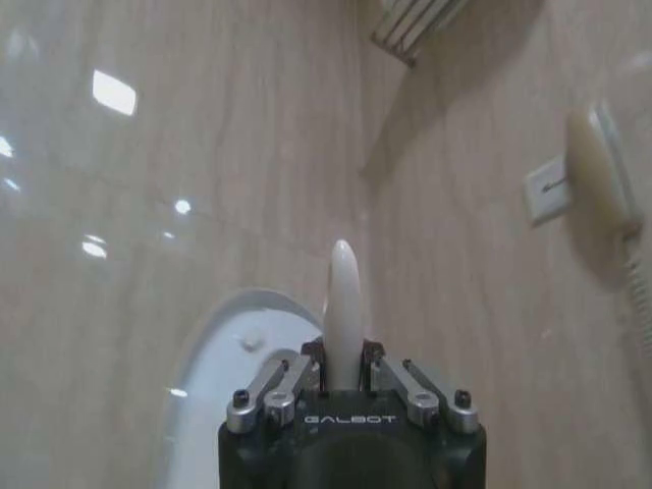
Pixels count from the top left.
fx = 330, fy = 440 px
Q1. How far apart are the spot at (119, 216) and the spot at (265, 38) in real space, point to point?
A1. 687mm.

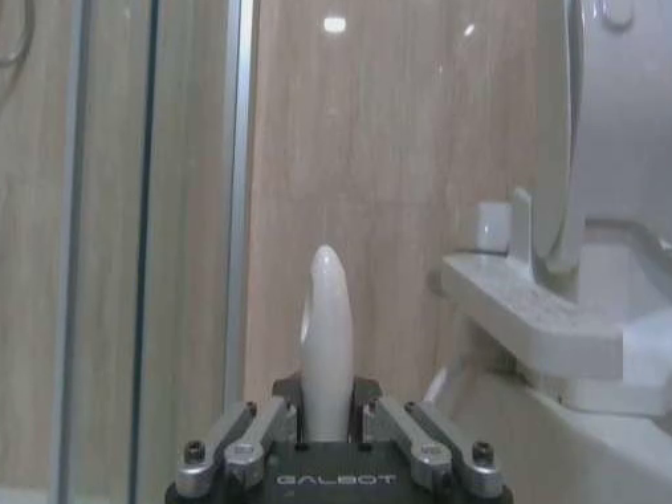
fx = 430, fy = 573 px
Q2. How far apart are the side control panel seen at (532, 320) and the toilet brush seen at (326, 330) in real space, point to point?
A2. 222mm.

